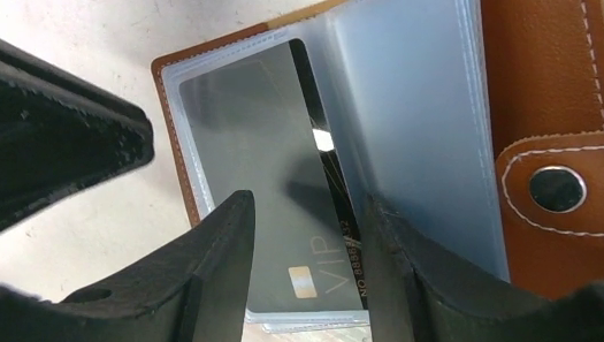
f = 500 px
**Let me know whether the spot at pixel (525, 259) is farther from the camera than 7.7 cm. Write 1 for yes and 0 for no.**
1

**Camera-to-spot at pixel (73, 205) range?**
26.9 cm

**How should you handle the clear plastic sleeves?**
Pinch them lightly by the edge and turn them slowly so they don't crease or tear.

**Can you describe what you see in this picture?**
I see a brown leather card holder lying open on a pale speckled surface, with a grey card marked VIP in its clear plastic sleeves, and black gripper parts at the edges of the view.

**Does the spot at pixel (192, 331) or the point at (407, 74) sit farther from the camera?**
the point at (407, 74)

